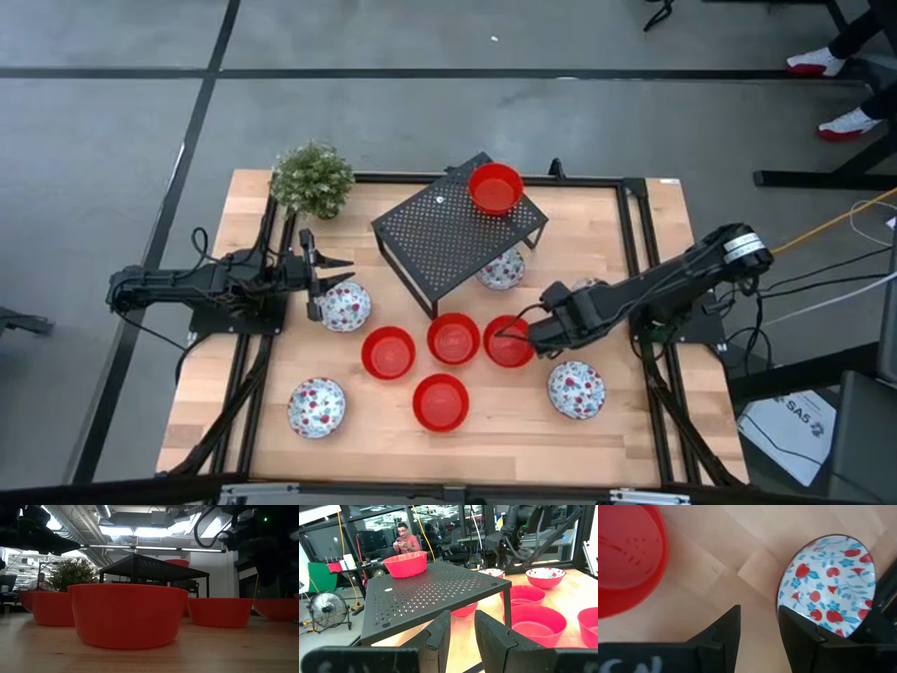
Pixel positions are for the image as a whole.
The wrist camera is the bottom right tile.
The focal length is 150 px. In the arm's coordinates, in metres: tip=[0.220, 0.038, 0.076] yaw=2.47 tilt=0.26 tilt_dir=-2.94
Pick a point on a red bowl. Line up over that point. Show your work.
Red bowl: pixel (626, 556)
Spot straight below the gripper: (744, 593)
Gap right in the picture ≈ -0.120 m
Gap up in the picture ≈ 0.044 m
Picture right, in the arm's axes = (cos(yaw), sin(yaw)) = (cos(2.47), sin(2.47)) = (-0.783, 0.622)
Picture up, in the arm's axes = (-sin(yaw), cos(yaw)) = (-0.622, -0.783)
Move = gap right × picture right + gap up × picture up = -0.120 × (-0.783, 0.622) + 0.044 × (-0.622, -0.783) = (0.067, -0.109) m
New position = tip + move = (0.220, 0.038) + (0.067, -0.109) = (0.287, -0.071) m
Length of the move = √(0.067² + (-0.109)²) = 0.128 m
Already lined up (within 0.02 m)? 0.128 ≥ 0.02, so no
